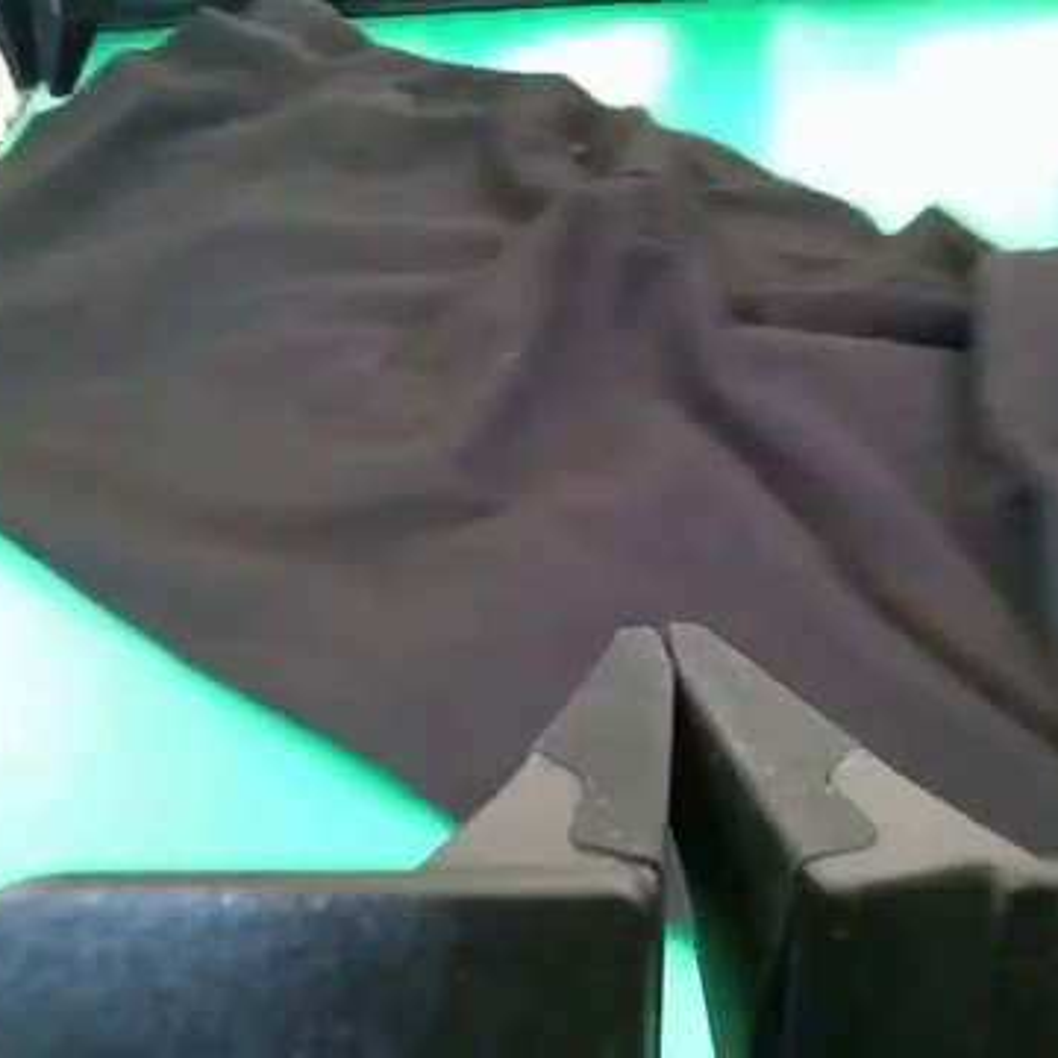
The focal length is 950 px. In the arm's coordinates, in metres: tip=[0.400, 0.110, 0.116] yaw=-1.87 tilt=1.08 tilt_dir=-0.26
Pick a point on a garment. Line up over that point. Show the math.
Garment: pixel (433, 383)
Going straight down, the gripper lands at: (644, 975)
Error right in the picture ≈ -0.058 m
Error up in the picture ≈ 0.177 m
Picture right, in the arm's axes = (cos(yaw), sin(yaw)) = (cos(-1.87), sin(-1.87)) = (-0.295, -0.956)
Picture up, in the arm's axes = (-sin(yaw), cos(yaw)) = (0.956, -0.295)
Move = error right × picture right + error up × picture up = -0.058 × (-0.295, -0.956) + 0.177 × (0.956, -0.295) = (0.186, 0.003) m
New position = tip + move = (0.400, 0.110) + (0.186, 0.003) = (0.586, 0.113) m
Distance to move = √(0.186² + 0.003²) = 0.186 m
Lined up before the move (within 0.02 m)? 0.186 ≥ 0.02, so no
